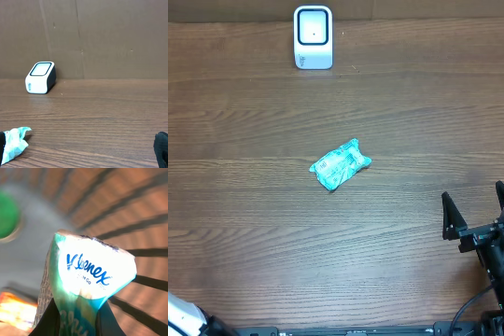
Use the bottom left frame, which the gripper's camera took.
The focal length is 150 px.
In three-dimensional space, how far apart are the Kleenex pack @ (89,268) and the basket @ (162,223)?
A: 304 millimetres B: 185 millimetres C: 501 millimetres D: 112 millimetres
D: 112 millimetres
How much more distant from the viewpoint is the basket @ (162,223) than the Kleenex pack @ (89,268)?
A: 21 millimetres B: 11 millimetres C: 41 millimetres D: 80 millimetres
D: 80 millimetres
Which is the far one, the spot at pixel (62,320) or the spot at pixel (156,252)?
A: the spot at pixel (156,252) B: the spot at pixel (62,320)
A: the spot at pixel (156,252)
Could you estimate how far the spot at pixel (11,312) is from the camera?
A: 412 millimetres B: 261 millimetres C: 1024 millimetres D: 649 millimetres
B: 261 millimetres
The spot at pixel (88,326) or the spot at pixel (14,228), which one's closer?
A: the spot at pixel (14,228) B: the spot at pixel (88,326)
B: the spot at pixel (88,326)
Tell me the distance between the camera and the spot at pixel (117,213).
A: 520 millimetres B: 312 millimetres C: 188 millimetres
C: 188 millimetres
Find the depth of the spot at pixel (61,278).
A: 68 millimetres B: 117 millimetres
A: 68 millimetres
